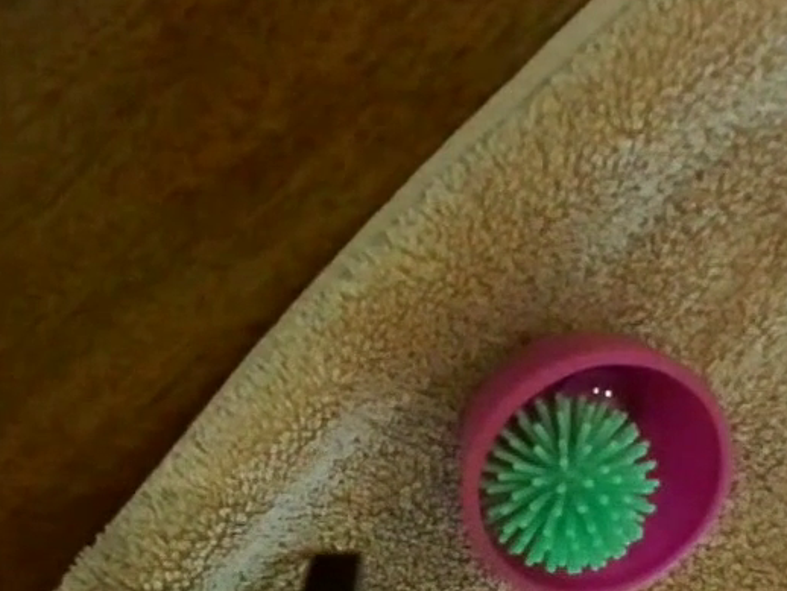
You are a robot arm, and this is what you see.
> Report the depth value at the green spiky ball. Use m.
It's roughly 0.227 m from the lens.
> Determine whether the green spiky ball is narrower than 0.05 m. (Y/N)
Y
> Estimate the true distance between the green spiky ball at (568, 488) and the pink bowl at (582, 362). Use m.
Around 0.026 m.
